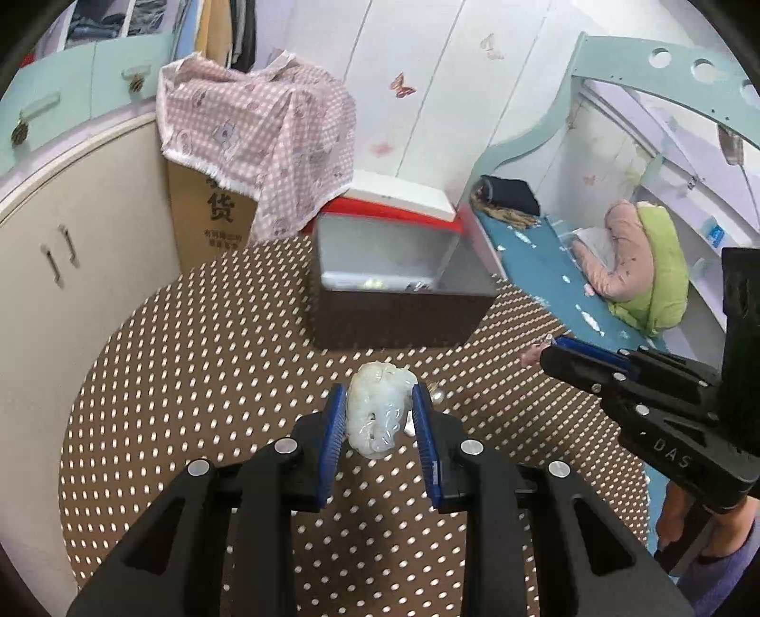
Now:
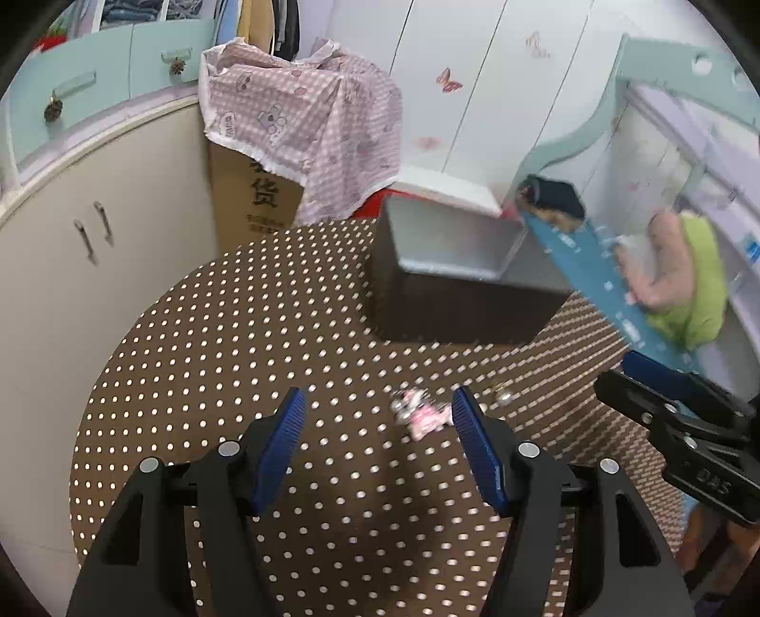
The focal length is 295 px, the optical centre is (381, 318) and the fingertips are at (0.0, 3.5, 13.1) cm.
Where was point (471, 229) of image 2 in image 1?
[407, 240]
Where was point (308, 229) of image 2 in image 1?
[254, 249]
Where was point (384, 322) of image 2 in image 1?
[319, 333]
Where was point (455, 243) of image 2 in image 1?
[388, 257]
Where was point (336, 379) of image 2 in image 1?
[278, 388]
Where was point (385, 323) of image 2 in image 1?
[320, 335]
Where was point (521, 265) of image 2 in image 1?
[454, 272]
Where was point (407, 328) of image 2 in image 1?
[343, 337]
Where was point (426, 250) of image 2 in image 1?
[356, 266]
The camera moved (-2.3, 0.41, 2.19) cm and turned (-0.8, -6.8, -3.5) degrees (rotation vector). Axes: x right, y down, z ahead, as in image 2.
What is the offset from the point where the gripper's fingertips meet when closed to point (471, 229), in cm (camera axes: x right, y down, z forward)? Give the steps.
In image 1: (407, 240)
Lens distortion: too large to triangulate
Depth ≈ 21.5 cm
Right of the camera ≈ 7.0 cm
Down from the camera ≈ -6.9 cm
From the fingertips = (right, down, depth) − fingertips = (7.0, -6.9, 21.5) − (0.0, 3.5, 13.1) = (7.0, -10.4, 8.4) cm
Would closing now pinch that exact spot? no
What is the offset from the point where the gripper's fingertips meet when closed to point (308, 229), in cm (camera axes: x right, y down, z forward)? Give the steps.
In image 1: (254, 249)
Lens distortion: too large to triangulate
Depth ≈ 28.4 cm
Right of the camera ≈ -7.3 cm
Down from the camera ≈ -9.0 cm
From the fingertips = (right, down, depth) − fingertips = (-7.3, -9.0, 28.4) − (0.0, 3.5, 13.1) = (-7.3, -12.5, 15.3) cm
Would closing now pinch that exact spot? no
